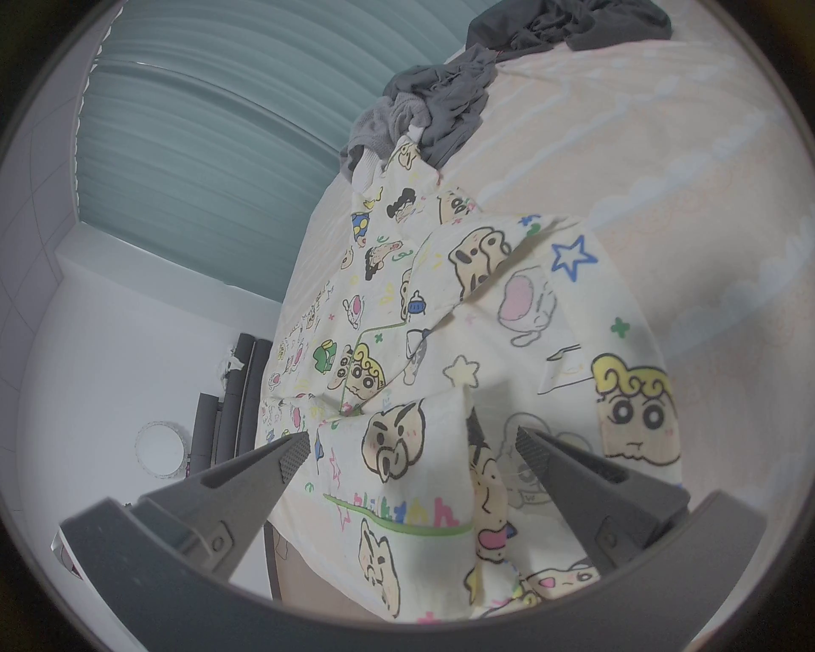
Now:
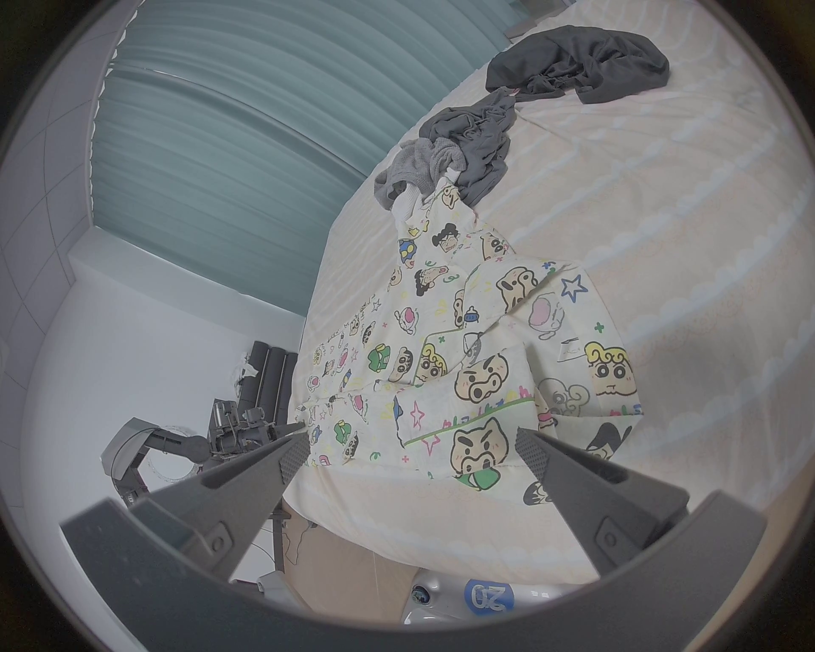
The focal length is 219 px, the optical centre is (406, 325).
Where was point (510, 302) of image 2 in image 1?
[467, 282]
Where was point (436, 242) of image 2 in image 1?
[391, 213]
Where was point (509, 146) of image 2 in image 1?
[487, 101]
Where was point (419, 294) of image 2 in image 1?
[368, 278]
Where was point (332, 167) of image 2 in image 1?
[313, 151]
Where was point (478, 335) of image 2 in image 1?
[423, 334]
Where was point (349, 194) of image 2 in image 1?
[331, 177]
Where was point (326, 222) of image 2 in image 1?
[309, 208]
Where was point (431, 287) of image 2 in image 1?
[380, 268]
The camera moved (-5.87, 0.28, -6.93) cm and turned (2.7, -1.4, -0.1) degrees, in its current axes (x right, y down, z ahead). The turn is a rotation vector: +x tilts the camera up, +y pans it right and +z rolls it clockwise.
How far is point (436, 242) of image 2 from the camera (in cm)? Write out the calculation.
Same point in image 1: (391, 213)
Lens distortion: too large to triangulate
Depth ≈ 32.9 cm
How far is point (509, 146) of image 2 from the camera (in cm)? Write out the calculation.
Same point in image 1: (487, 101)
Lens distortion: too large to triangulate
Depth ≈ 29.2 cm
